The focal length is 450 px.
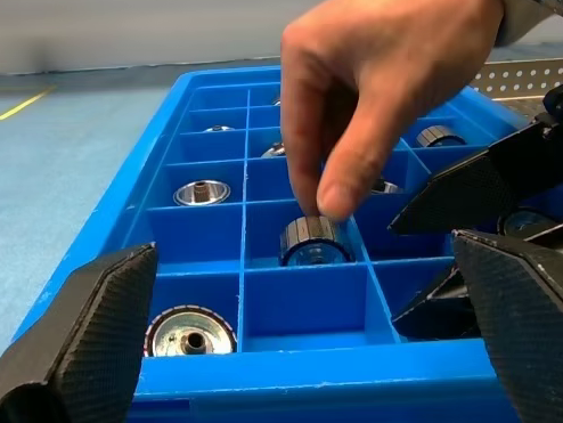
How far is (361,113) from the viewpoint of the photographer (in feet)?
0.562

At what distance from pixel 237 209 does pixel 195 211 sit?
0.021 m

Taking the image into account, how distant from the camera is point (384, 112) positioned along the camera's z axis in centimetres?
16.8

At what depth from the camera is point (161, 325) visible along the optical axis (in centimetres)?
16.8

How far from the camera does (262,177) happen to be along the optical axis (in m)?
0.275

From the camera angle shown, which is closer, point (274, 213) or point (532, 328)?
point (532, 328)

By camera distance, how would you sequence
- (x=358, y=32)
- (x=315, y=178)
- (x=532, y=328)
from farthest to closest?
(x=315, y=178), (x=358, y=32), (x=532, y=328)

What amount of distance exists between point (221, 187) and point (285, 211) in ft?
0.183

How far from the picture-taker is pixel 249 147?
1.012 ft

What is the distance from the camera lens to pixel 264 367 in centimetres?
11.4

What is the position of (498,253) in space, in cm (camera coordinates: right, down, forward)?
(4.2, 0.8, 8.9)

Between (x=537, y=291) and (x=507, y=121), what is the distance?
0.717 ft

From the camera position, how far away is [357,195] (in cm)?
17.6

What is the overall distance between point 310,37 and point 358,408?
0.132 m

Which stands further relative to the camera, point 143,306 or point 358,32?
point 358,32

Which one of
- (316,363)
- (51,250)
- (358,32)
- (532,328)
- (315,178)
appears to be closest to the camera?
(532,328)

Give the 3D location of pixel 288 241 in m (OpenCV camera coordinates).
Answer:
(0.003, 0.013, 0.201)

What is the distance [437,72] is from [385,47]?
21mm

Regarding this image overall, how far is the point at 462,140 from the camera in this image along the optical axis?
0.299 m

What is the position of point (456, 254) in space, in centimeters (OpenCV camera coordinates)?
(4.1, 1.0, 10.8)

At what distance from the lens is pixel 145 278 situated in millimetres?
97

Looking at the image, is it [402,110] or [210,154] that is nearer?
[402,110]

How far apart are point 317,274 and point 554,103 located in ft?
0.358
